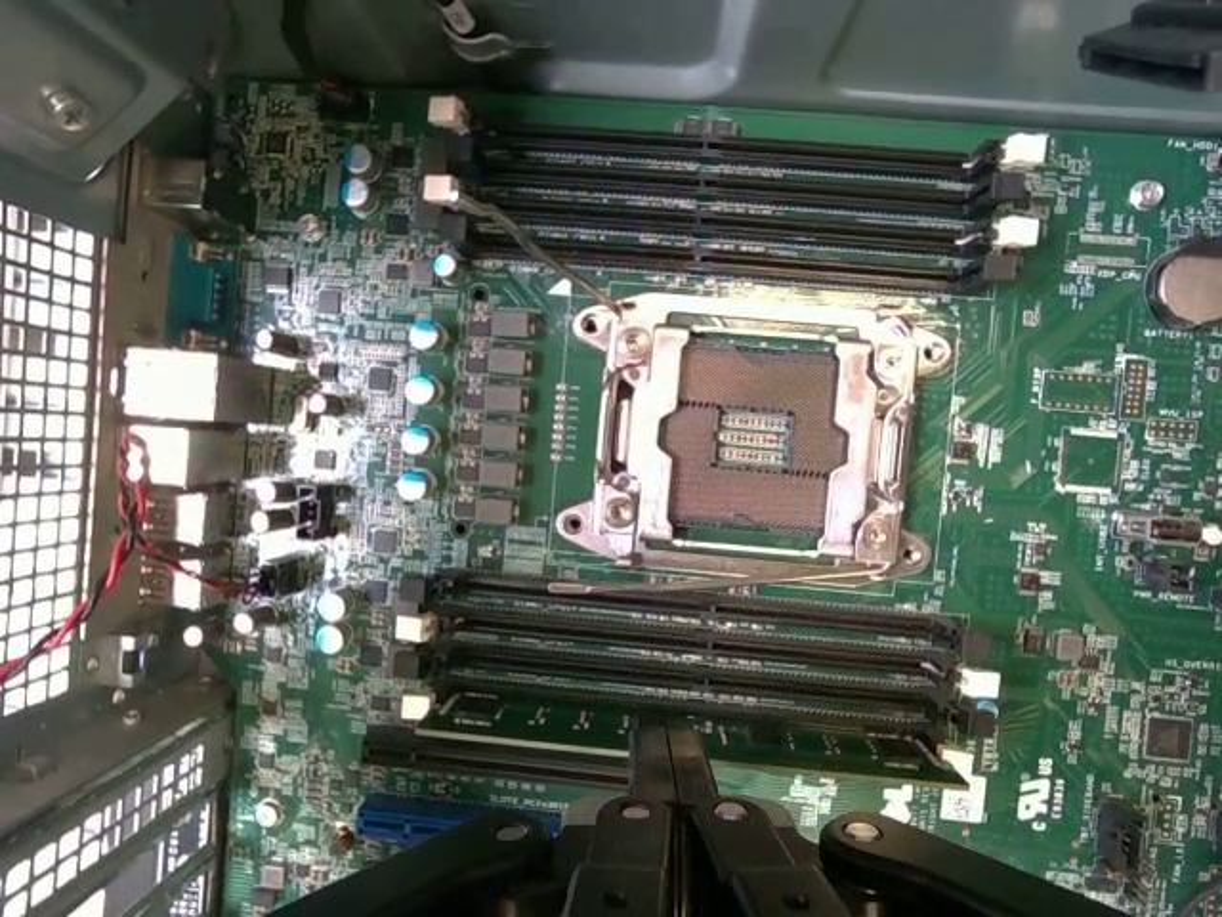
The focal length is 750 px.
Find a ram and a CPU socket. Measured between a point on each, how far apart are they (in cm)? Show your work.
Ram: pixel (812, 738), depth: about 20.0 cm
CPU socket: pixel (764, 430), depth: about 20.9 cm
Offset in the image plane: about 8.3 cm
Depth offset = 20.9 - 20.0 = 0.9 cm
Straight-line distance = sqrt(offset in the image plane^2 + depth offset^2) = sqrt(8.3^2 + 0.9^2) = 8.3 cm
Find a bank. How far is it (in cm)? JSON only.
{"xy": [688, 652], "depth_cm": 21.0}
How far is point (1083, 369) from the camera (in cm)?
20.4
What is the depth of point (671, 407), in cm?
20.5
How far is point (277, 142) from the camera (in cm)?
21.6
